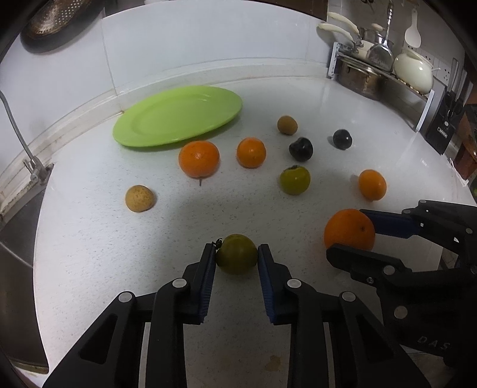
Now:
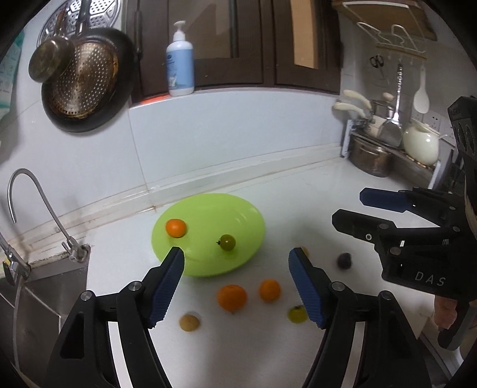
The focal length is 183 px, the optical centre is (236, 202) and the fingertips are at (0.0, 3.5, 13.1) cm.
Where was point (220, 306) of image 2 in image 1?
[183, 172]
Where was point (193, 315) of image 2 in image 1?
[143, 186]
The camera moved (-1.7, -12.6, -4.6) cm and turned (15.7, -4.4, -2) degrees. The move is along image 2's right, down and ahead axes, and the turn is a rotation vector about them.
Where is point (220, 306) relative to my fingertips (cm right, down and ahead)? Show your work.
In image 1: (183, 172)
Lens distortion: too large to triangulate
Estimated depth ≈ 21.5 cm
Right of the camera ≈ -2.1 cm
Down from the camera ≈ 13.8 cm
From the fingertips = (right, down, depth) - fingertips = (-2.1, 13.8, 21.5) - (0.0, 3.5, 13.1) = (-2.1, 10.3, 8.4) cm
Would closing now pinch that exact spot? no
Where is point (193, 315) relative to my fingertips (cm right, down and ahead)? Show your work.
In image 1: (143, 186)
Lens distortion: too large to triangulate
Estimated depth ≈ 21.9 cm
Right of the camera ≈ -6.1 cm
Down from the camera ≈ 16.0 cm
From the fingertips = (right, down, depth) - fingertips = (-6.1, 16.0, 21.9) - (0.0, 3.5, 13.1) = (-6.1, 12.5, 8.8) cm
Would closing now pinch that exact spot? no
